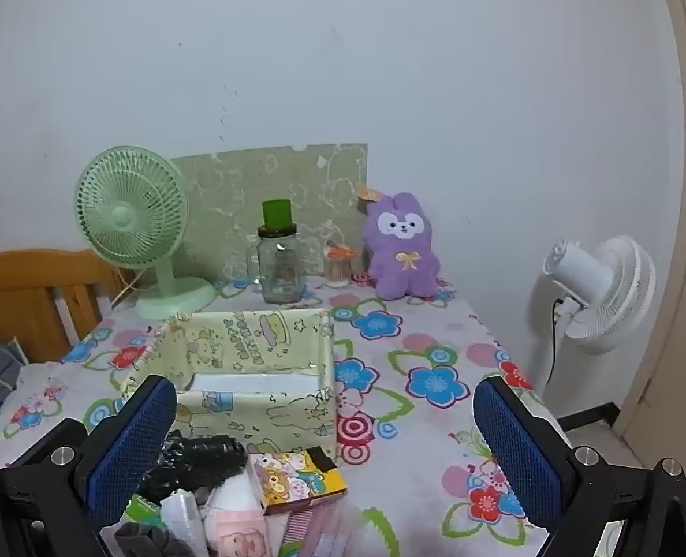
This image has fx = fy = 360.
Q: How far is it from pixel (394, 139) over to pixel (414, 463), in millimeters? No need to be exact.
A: 605mm
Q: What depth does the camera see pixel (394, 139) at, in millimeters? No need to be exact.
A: 692mm
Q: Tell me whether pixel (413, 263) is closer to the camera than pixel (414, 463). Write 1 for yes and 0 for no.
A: 0
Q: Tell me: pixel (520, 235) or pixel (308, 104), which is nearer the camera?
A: pixel (308, 104)
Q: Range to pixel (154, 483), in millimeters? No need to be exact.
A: 227mm
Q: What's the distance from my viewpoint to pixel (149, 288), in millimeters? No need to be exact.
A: 672mm
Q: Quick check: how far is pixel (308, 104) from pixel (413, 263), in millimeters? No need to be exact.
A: 377mm
